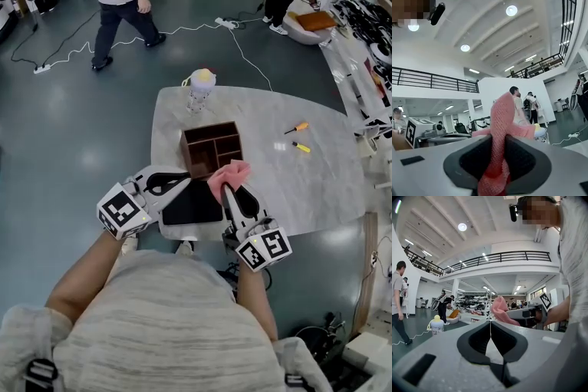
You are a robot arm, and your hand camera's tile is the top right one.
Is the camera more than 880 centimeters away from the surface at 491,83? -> nope
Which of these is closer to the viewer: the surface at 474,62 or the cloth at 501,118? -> the cloth at 501,118
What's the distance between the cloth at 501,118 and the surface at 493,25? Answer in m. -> about 5.46 meters
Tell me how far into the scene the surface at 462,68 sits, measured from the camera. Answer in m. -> about 4.85 meters
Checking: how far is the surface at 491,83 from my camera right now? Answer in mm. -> about 4527 millimeters
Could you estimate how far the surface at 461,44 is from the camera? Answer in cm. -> about 455 centimeters
